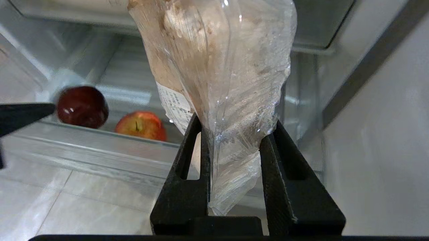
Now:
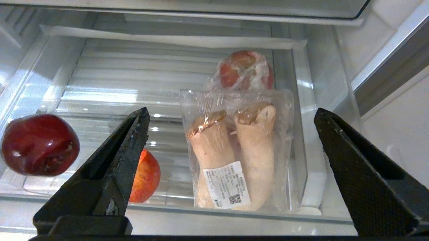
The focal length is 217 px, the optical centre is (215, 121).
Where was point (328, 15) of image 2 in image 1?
[311, 43]
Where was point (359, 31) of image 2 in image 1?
[333, 58]
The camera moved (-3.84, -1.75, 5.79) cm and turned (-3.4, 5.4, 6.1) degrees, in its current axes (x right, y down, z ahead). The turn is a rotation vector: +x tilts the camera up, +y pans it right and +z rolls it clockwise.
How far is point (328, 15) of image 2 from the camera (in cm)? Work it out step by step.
Match in image 1: (311, 43)
Lens distortion: small
Without the rotation = (311, 43) rotated by (3.4, -5.4, -6.1) degrees = (280, 22)
Disparity in x = 280 - 328 = -48 px
Pixels from centre = 280 - 215 = 65 px
Depth = (focal length · move right - pixels from centre · move ahead) / disparity = (217 · (-3.84) - 65 · 5.79) / (-48) = (-833.28 - 376.35) / (-48) = -1209.63 / (-48) = 25.2 cm
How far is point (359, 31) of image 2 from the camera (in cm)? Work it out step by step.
Match in image 1: (333, 58)
Lens distortion: small
Without the rotation = (333, 58) rotated by (3.4, -5.4, -6.1) degrees = (302, 36)
Disparity in x = 302 - 359 = -57 px
Pixels from centre = 302 - 215 = 87 px
Depth = (focal length · move right - pixels from centre · move ahead) / disparity = (217 · (-3.84) - 87 · 5.79) / (-57) = (-833.28 - 503.73) / (-57) = -1337.01 / (-57) = 23.5 cm
